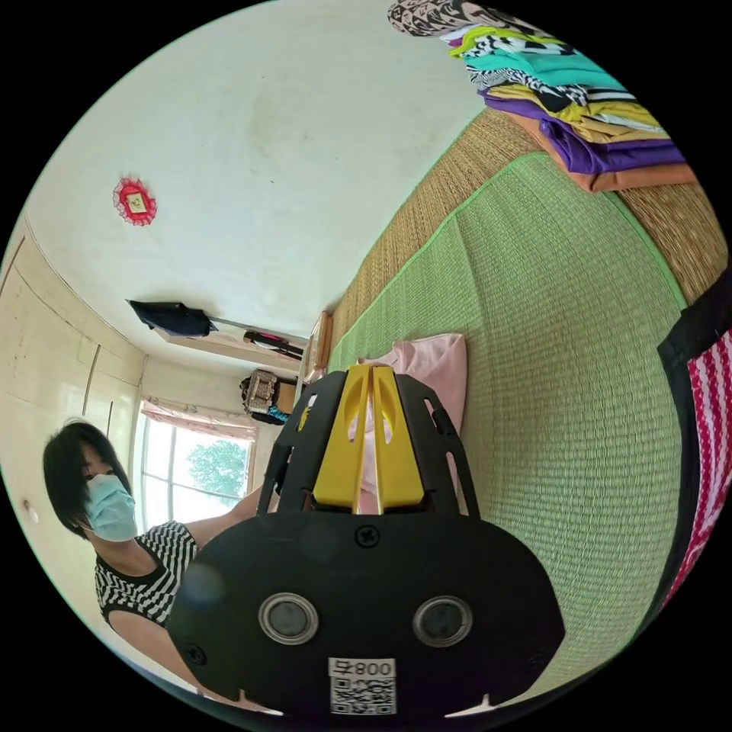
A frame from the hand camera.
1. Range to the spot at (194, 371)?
99.0 in, roughly.
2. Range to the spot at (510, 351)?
7.5 in, roughly.
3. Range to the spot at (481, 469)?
7.4 in, roughly.
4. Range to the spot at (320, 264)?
31.3 in, roughly.
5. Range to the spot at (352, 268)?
31.9 in, roughly.
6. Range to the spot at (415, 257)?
16.1 in, roughly.
